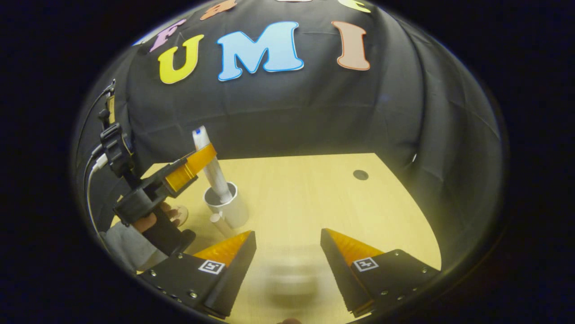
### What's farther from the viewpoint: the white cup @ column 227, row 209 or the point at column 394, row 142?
the point at column 394, row 142

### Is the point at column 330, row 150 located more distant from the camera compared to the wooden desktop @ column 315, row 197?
yes

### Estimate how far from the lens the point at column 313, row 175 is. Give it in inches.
19.0 inches

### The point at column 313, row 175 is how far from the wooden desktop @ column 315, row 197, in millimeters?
108 millimeters

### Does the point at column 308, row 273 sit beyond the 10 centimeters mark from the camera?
yes

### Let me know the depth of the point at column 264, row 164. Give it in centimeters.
54.9 centimeters

